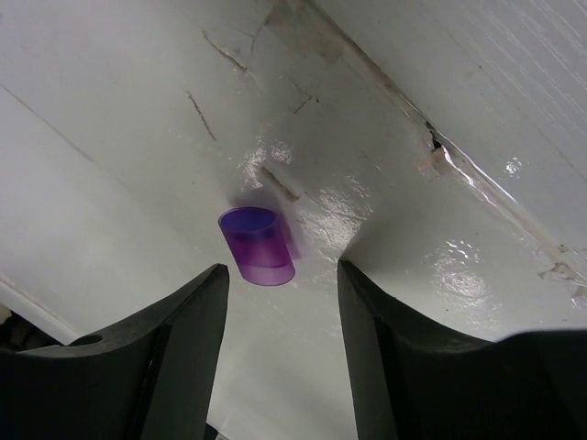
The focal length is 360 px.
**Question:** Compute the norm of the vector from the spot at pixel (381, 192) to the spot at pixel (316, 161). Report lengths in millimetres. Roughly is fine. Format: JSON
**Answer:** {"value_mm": 24}

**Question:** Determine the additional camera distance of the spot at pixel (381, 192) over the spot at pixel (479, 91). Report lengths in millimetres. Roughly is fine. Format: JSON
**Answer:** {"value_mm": 32}

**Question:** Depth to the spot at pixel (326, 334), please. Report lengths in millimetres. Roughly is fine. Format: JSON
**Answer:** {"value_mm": 201}

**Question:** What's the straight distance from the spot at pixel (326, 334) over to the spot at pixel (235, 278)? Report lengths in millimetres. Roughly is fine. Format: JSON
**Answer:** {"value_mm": 60}

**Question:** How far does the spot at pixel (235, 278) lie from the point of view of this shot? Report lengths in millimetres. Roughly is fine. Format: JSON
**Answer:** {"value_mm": 201}

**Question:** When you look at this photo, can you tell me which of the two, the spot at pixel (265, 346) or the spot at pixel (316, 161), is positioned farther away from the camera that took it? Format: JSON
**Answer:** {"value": "spot at pixel (265, 346)"}

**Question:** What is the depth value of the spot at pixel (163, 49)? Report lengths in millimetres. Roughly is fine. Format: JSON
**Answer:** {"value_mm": 119}

